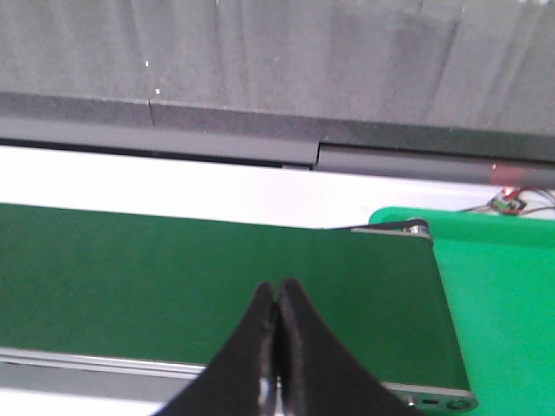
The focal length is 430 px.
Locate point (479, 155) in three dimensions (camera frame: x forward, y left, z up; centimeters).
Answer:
(58.5, -27.8, 5.8)

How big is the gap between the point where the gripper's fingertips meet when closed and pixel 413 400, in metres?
0.242

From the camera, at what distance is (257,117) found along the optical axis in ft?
1.788

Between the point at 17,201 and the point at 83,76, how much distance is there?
0.186m

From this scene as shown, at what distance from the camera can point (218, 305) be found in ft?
1.154

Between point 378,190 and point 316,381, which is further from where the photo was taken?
point 378,190

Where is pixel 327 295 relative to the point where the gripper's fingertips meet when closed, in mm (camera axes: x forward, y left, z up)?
(248, -42, -51)

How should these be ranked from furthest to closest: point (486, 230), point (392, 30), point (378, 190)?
point (392, 30), point (378, 190), point (486, 230)

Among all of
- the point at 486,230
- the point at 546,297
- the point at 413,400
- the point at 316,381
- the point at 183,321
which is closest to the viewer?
the point at 316,381

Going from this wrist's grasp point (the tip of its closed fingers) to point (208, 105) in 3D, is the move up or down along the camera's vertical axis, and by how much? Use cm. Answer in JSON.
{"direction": "up", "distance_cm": 15.0}

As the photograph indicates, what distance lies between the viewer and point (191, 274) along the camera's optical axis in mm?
375

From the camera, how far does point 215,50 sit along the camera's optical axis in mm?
675

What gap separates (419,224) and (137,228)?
0.279 metres

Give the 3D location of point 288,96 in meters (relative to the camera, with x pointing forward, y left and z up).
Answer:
(0.574, -0.018, 0.136)

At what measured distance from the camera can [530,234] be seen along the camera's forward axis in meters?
0.500

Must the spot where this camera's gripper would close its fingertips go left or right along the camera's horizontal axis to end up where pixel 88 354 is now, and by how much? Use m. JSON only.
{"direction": "left", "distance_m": 0.139}

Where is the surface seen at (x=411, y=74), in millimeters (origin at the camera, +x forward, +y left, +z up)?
(649, -206, 187)

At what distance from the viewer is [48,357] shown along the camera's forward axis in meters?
0.317

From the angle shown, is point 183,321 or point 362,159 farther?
point 362,159

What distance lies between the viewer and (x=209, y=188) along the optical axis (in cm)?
55.9

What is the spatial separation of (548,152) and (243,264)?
1.392ft

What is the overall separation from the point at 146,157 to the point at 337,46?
0.365 m

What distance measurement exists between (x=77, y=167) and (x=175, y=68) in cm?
19.3

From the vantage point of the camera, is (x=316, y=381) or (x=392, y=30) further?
(x=392, y=30)

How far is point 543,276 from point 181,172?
0.454 metres

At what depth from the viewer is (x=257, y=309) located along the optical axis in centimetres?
9.5

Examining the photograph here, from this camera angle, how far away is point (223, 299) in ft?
1.169
